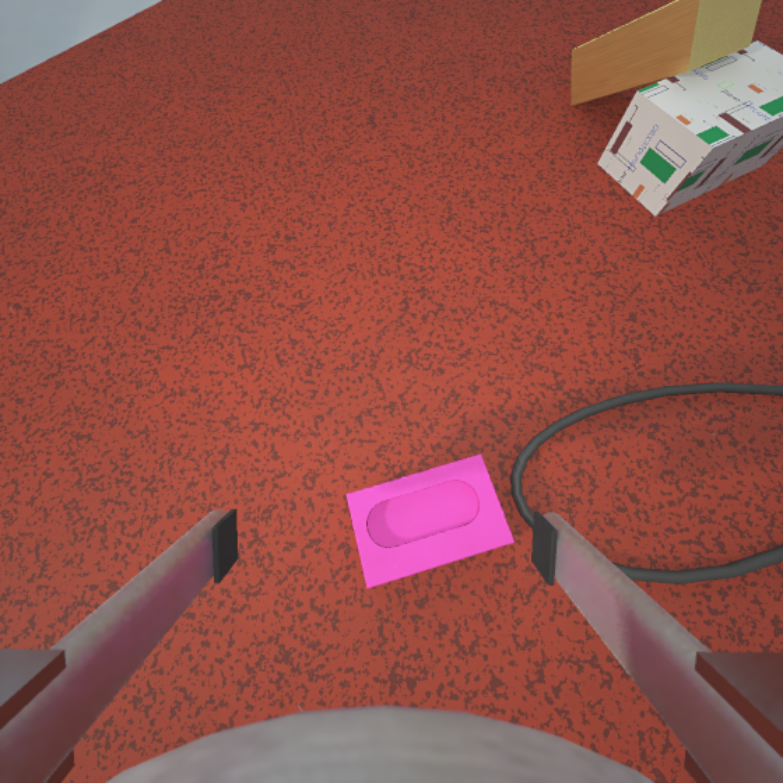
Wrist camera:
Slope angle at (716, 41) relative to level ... 55°
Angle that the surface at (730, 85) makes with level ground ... 0°
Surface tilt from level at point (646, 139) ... 90°
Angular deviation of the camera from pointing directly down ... 20°
